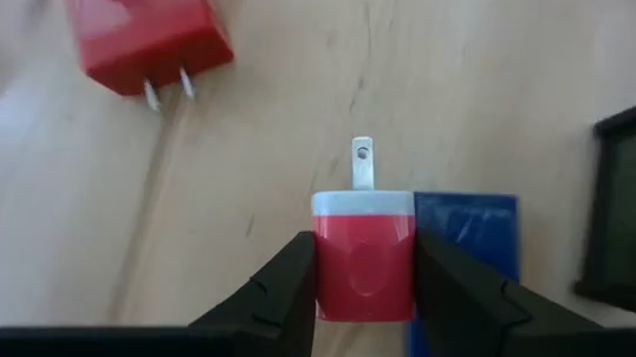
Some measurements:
What depth does the camera see the blue block located at (465, 228) at? In centimeters, please. 11.0cm
Distance of the blue block located at (465, 228) relative to the small red plug adapter located at (363, 263)? In centimeters, please. 3.9cm
Which object, the small red plug adapter located at (363, 263) or the spot at pixel (172, 50), has more distance to the camera? the spot at pixel (172, 50)
So is the spot at pixel (346, 18) further from the camera than 6cm, would you say? yep
What's the depth to the spot at pixel (351, 91)? In centimeters, please. 13.7cm
Give the depth of the spot at pixel (17, 105) relative to the camera. In centimeters, please. 15.1cm
